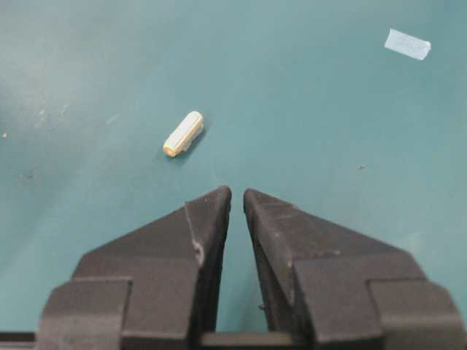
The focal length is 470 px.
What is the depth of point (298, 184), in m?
0.210
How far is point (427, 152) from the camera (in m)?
0.233
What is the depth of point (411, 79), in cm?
25.6
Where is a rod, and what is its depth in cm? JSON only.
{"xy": [183, 133], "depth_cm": 20.4}
